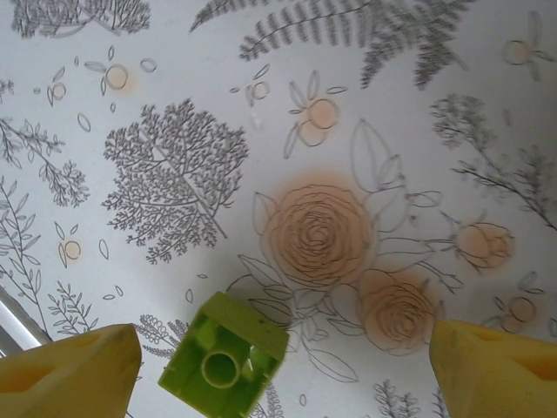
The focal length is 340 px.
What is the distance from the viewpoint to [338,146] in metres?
0.122

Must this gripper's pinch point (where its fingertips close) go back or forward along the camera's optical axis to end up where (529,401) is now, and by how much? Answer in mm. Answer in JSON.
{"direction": "back", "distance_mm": 35}

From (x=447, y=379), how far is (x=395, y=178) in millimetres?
64

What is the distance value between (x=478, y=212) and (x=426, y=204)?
1.8 centimetres

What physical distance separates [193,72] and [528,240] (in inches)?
5.28

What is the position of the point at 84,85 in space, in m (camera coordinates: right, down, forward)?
(-0.078, -0.049, 0.134)

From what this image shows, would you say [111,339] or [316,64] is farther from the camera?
[316,64]

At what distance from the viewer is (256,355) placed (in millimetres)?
119

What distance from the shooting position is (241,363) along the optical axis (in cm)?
11.3

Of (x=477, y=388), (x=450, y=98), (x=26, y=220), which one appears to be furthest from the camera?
(x=26, y=220)

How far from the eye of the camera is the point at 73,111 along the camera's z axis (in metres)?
0.135

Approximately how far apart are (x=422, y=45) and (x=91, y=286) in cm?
15.6

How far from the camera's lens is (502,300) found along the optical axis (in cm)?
11.8

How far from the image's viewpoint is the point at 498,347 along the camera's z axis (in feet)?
0.239

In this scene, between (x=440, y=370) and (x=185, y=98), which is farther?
(x=185, y=98)

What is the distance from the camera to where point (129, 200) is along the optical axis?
134mm

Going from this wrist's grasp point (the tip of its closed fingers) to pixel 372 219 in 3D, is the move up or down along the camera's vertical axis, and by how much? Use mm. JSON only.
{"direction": "up", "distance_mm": 32}

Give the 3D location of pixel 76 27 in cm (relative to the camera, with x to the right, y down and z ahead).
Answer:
(-8.1, -7.2, 13.3)

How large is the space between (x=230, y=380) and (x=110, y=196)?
0.084m

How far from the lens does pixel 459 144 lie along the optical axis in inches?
4.59

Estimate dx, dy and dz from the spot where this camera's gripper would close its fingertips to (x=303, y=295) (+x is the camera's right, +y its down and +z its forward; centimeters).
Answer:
(0.7, -0.3, 3.4)

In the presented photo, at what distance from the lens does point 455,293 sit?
12.0cm

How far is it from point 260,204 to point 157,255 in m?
0.047

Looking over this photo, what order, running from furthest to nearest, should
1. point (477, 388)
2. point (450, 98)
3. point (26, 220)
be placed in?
point (26, 220), point (450, 98), point (477, 388)

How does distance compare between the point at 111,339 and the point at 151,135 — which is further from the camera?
the point at 151,135

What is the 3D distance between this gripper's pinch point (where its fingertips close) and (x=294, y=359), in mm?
42

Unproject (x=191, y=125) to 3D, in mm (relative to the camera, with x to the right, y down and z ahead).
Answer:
(-34, -31, 129)
